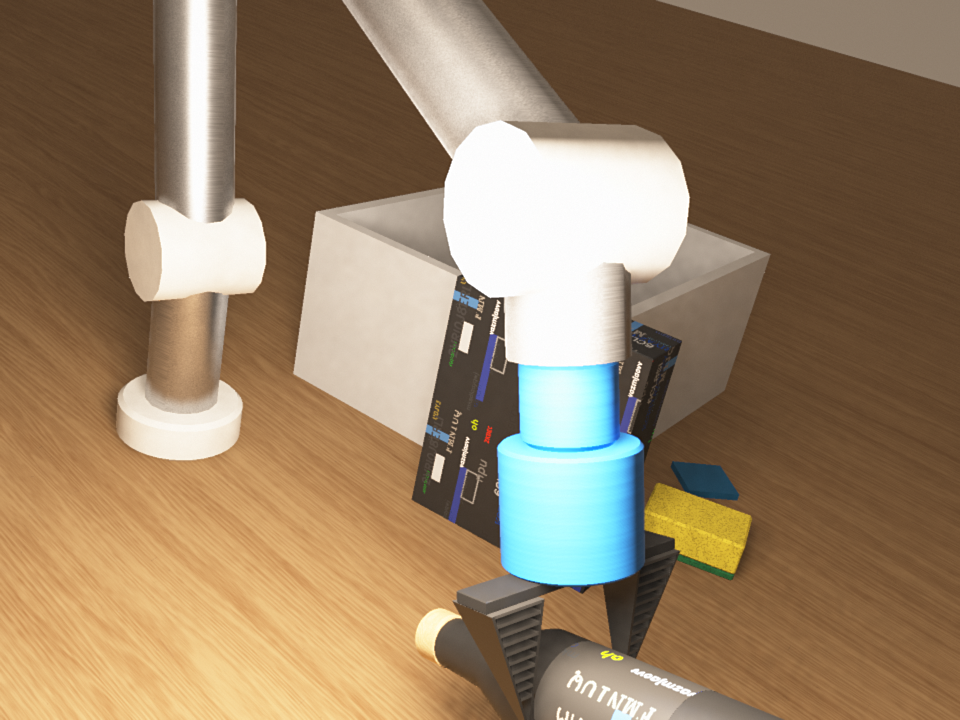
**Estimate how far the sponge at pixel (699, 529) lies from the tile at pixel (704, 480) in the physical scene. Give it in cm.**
Around 14.2 cm.

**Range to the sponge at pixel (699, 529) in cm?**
Around 86.4 cm.

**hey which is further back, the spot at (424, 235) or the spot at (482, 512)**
The spot at (424, 235).

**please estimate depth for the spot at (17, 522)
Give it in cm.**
Around 75.4 cm.

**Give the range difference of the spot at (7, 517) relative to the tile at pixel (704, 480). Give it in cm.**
Around -24.3 cm.

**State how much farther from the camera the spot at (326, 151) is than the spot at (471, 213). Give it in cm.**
Around 130.3 cm.

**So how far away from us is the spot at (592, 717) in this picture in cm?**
Around 47.9 cm.

